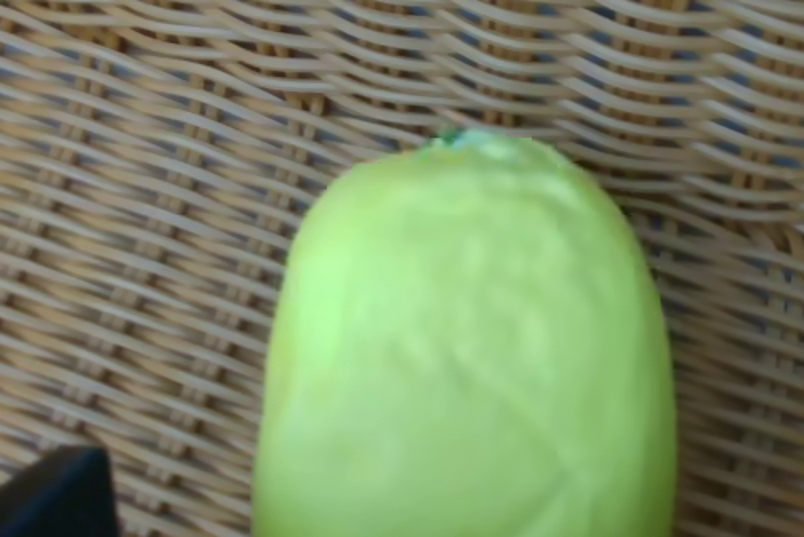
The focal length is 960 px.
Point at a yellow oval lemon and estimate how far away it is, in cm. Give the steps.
Position in the image: (468, 403)
Opposite edges: (266, 377), (671, 377)
Apparent size = 671 - 266 = 405 px
Real size ≈ 5.6 cm
Distance = focal length · real size / apparent size = 960 · 5.6 / 405 = 13.3 cm
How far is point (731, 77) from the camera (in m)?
0.162
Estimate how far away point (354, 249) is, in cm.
13.6
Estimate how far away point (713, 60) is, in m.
0.159
